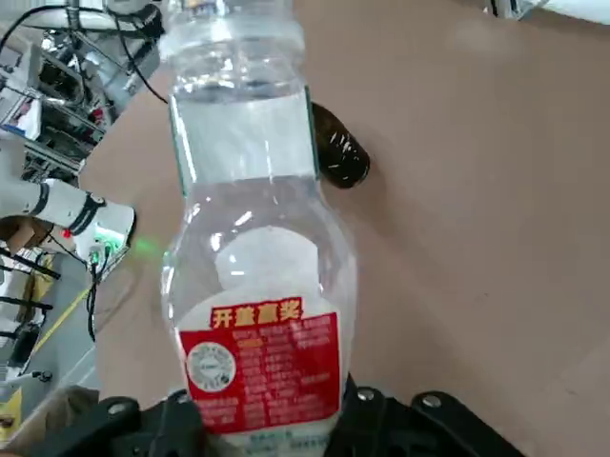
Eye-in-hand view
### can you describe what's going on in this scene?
a black gripper at the bottom of the view is holding a clear bottle with a red label and chinese writing on it. behind it is a plain brown surface with a dark, shiny object partly hidden by the bottle. off to the left there's a white robot arm with a green light, plus cables and a cluttered workspace.

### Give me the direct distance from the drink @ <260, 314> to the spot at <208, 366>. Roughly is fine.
2 cm.

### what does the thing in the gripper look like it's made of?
it looks like clear, see-through plastic or glass.

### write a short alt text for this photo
a clear bottle with a red and white label held in a black gripper above a brown surface, with a robot arm in the background.

